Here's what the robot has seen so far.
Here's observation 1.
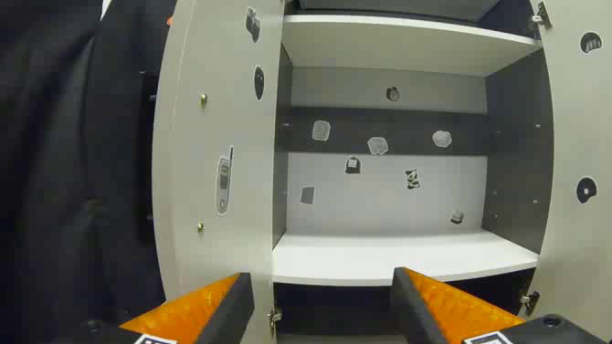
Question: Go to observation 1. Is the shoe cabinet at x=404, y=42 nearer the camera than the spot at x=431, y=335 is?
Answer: no

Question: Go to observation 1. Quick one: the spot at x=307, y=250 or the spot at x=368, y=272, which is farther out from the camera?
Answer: That would be the spot at x=307, y=250.

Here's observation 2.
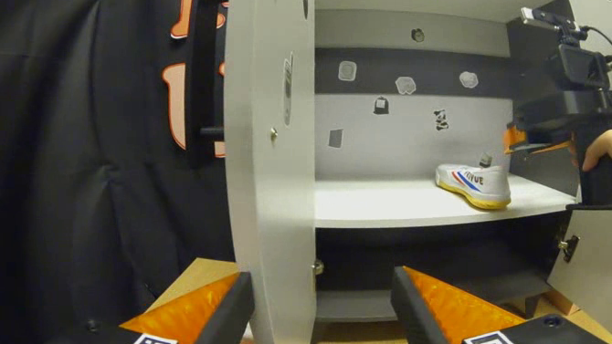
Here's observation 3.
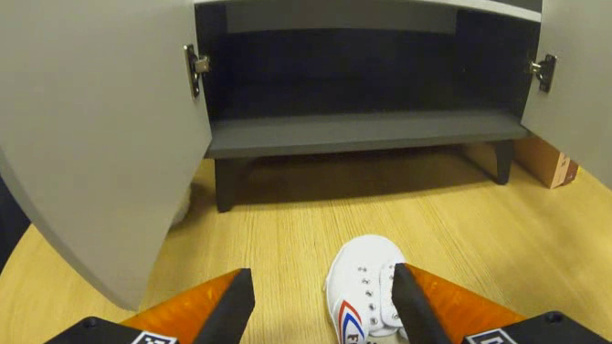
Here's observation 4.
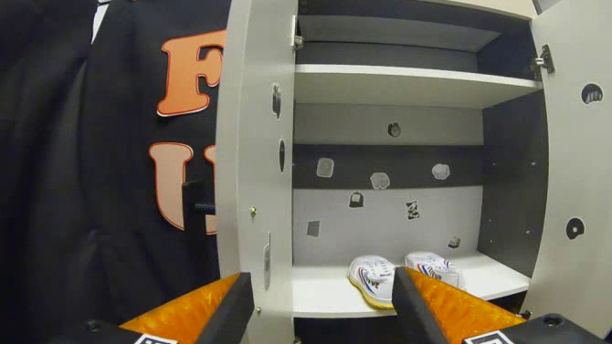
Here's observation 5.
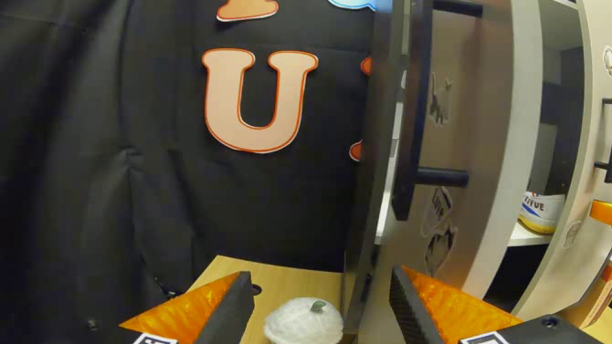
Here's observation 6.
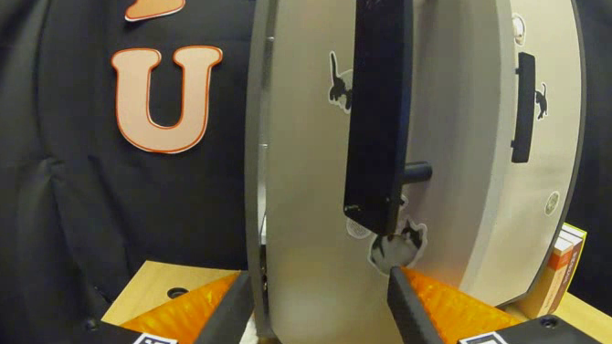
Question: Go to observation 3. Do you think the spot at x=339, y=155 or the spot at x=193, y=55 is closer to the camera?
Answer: The spot at x=193, y=55, it seems.

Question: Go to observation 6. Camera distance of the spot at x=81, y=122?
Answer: About 630 mm from the camera.

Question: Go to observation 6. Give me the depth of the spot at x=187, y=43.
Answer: Somewhere near 619 mm.

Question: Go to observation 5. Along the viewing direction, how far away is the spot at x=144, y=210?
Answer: The depth is 781 mm.

